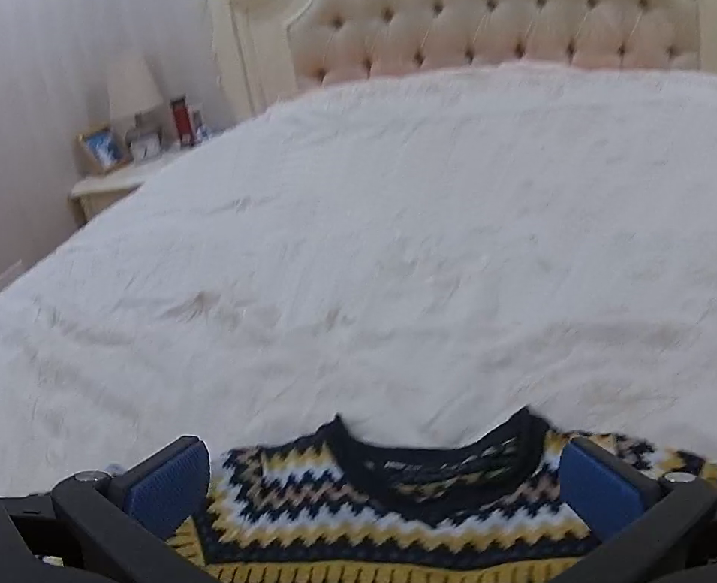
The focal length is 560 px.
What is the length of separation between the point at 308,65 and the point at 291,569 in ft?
4.96

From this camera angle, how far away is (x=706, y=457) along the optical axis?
0.34 metres

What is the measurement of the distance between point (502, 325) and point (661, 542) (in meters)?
0.48

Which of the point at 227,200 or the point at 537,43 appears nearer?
the point at 227,200

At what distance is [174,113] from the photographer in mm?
1668

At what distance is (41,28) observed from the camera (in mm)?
1427

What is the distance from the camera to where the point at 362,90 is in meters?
1.33

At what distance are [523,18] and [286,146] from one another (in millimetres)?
769

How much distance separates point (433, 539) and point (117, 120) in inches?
68.26

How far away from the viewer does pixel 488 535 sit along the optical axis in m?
0.34

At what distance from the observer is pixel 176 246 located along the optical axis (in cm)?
82.9

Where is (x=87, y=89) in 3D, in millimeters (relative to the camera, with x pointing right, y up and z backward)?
(-908, 679, -1640)

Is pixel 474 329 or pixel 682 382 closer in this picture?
pixel 682 382

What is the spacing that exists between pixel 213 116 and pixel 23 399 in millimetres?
1394

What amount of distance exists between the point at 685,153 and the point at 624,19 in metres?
0.70

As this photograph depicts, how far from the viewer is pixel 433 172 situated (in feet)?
3.09

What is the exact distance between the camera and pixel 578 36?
136.6 centimetres

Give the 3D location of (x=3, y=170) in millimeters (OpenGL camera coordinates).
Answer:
(-1026, 355, -1365)

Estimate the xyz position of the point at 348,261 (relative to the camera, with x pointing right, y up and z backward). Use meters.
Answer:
(-0.012, 0.038, -0.705)

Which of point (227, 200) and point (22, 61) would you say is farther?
point (22, 61)

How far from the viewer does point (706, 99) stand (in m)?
1.06

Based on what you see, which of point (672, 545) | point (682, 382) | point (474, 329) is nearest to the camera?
point (672, 545)

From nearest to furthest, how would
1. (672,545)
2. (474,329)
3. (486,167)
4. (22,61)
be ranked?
(672,545) < (474,329) < (486,167) < (22,61)
